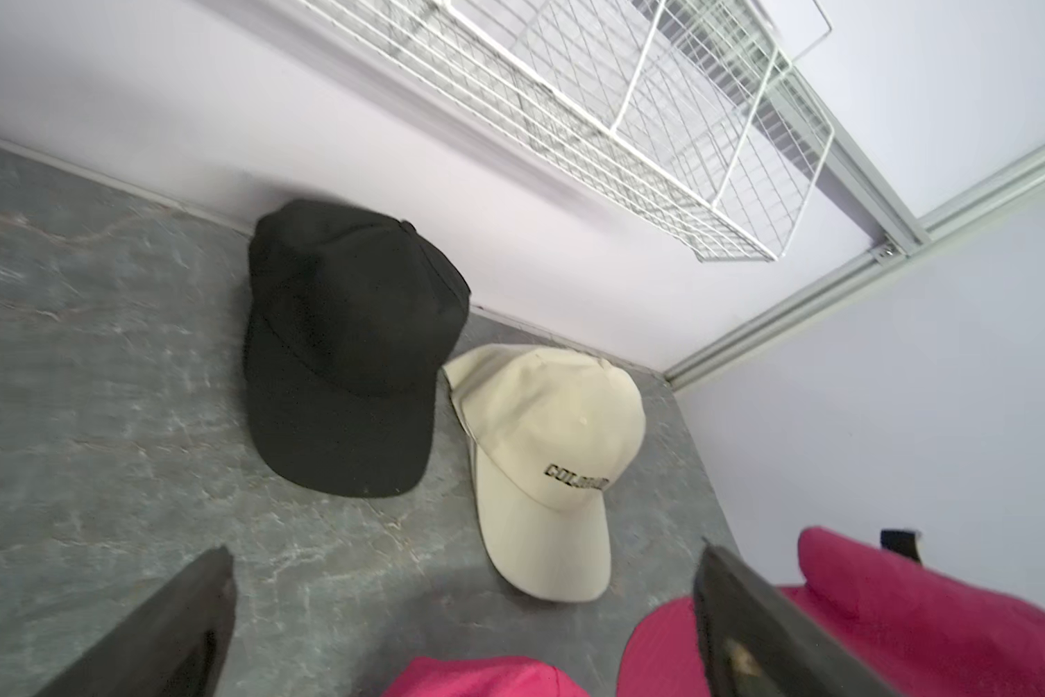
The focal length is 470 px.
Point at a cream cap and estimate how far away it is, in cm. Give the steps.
Pixel: (545, 448)
Endpoints: (473, 488), (639, 450)
Span in pixels = sqrt((639 - 473)^2 + (488 - 450)^2) = 170 px
Actual span ≈ 17.3 cm
Distance from the camera = focal length * actual span / span in pixels = 470 * 17.3 / 170 = 47.8 cm
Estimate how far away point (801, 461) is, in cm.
69.5
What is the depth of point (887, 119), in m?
0.494
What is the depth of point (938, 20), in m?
0.419
